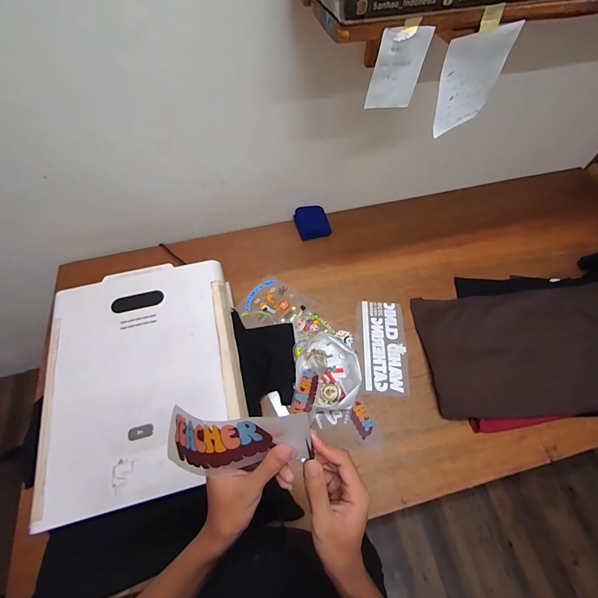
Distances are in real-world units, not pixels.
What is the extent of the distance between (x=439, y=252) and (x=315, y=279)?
0.45 metres

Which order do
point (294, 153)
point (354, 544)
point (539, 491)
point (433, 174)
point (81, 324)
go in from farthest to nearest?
point (539, 491)
point (433, 174)
point (294, 153)
point (81, 324)
point (354, 544)

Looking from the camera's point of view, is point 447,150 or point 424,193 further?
point 424,193

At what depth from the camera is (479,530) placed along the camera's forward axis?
1.32 meters

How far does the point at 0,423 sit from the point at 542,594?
2.49m

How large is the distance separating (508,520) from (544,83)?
1677mm

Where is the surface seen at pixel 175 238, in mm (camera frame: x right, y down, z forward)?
(-422, -209, 1062)

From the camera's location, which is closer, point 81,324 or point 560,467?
point 81,324

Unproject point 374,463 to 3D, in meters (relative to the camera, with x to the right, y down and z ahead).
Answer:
(0.183, 0.398, 0.749)

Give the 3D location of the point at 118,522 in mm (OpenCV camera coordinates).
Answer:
(-363, 449, 621)

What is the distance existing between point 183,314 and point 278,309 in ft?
0.97

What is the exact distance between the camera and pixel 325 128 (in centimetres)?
92.9

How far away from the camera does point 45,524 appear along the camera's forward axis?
55.3 cm

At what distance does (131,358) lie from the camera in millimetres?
691

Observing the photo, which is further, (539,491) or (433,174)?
(539,491)

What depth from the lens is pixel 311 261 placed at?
3.429 feet

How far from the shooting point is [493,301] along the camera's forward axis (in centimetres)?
88.1

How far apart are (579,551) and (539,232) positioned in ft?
4.44

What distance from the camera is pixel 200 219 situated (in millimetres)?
1024

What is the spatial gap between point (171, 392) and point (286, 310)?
40.4 cm

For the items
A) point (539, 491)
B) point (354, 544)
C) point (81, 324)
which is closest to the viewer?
point (354, 544)

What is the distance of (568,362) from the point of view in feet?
2.50

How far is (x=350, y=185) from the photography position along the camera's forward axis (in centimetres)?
108.0
